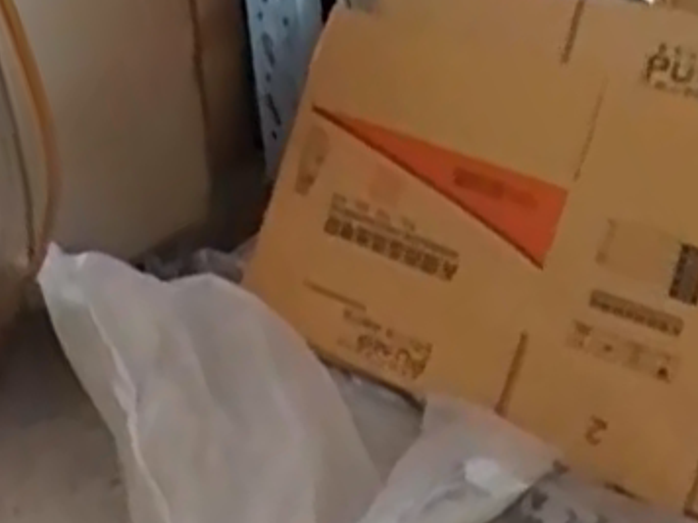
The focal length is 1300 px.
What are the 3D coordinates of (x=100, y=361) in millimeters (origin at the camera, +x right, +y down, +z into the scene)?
(-220, 89, 1149)

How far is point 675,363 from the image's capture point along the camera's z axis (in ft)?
3.408

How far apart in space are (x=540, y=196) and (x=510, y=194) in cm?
2.5

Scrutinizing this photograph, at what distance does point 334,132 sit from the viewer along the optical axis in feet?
4.062

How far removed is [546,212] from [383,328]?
181 millimetres

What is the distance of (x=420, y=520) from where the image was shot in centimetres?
99.9

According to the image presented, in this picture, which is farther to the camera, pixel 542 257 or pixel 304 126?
pixel 304 126

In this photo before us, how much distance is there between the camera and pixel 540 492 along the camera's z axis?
1.023m

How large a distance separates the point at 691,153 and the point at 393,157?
0.914 ft

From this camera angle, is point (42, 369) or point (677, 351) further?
point (42, 369)

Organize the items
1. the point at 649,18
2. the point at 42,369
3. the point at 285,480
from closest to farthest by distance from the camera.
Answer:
the point at 285,480 < the point at 649,18 < the point at 42,369

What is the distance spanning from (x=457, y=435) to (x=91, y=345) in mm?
335

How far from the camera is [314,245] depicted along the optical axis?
4.039 feet

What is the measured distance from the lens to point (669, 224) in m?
1.046

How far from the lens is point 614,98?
1098 millimetres

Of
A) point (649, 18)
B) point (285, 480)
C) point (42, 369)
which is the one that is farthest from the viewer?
point (42, 369)

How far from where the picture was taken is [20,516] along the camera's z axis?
108.3 cm

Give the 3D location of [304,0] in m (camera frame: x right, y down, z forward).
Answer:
(-0.049, -0.285, 1.424)

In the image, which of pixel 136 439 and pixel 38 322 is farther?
pixel 38 322

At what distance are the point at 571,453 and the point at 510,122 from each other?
297 millimetres

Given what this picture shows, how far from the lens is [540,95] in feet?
3.729

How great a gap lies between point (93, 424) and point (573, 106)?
20.49 inches

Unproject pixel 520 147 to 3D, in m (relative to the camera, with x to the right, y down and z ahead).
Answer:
(0.152, -0.101, 1.167)
